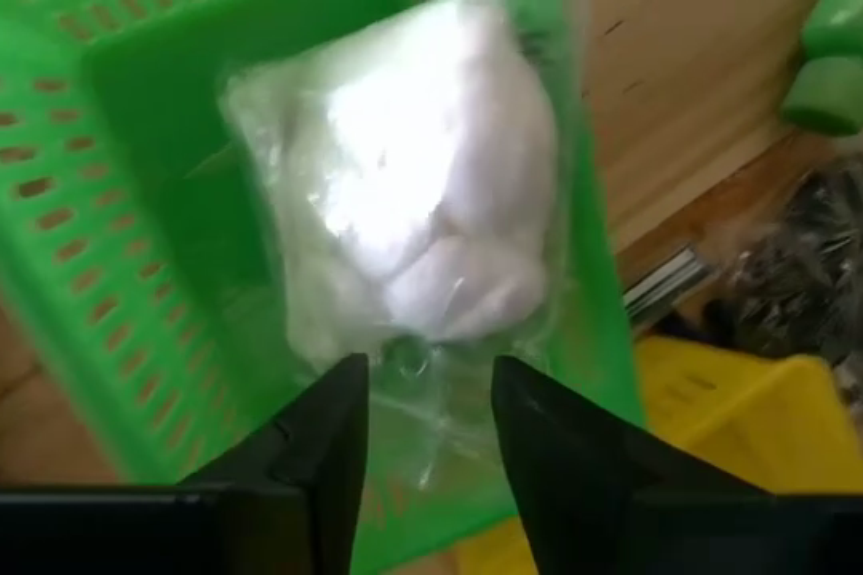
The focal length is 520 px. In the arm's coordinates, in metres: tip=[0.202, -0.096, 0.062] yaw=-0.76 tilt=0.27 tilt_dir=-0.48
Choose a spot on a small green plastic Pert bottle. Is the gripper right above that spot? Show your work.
Small green plastic Pert bottle: pixel (836, 96)
Where the gripper would land: (411, 360)
Gap right in the picture ~ 0.138 m
Gap up in the picture ~ 0.062 m
Picture right, in the arm's axes = (cos(yaw), sin(yaw)) = (cos(-0.76), sin(-0.76)) = (0.725, -0.689)
Picture up, in the arm's axes = (-sin(yaw), cos(yaw)) = (0.689, 0.725)
Move = gap right * picture right + gap up * picture up = 0.138 * (0.725, -0.689) + 0.062 * (0.689, 0.725) = (0.143, -0.050) m
Target = tip + move = (0.202, -0.096) + (0.143, -0.050) = (0.345, -0.146) m
Distance to move = sqrt(0.143**2 + (-0.050)**2) = 0.151 m
Lined up (within 0.02 m)? 0.151 >= 0.02, so no
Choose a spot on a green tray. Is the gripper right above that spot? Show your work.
Green tray: pixel (45, 96)
Where the gripper would land: (411, 360)
Gap right in the picture ~ -0.078 m
Gap up in the picture ~ 0.060 m
Picture right, in the arm's axes = (cos(yaw), sin(yaw)) = (cos(-0.76), sin(-0.76)) = (0.725, -0.689)
Picture up, in the arm's axes = (-sin(yaw), cos(yaw)) = (0.689, 0.725)
Move = gap right * picture right + gap up * picture up = -0.078 * (0.725, -0.689) + 0.060 * (0.689, 0.725) = (-0.015, 0.097) m
Target = tip + move = (0.202, -0.096) + (-0.015, 0.097) = (0.187, 0.001) m
Distance to move = sqrt((-0.015)**2 + 0.097**2) = 0.098 m
Lined up (within 0.02 m)? 0.098 >= 0.02, so no
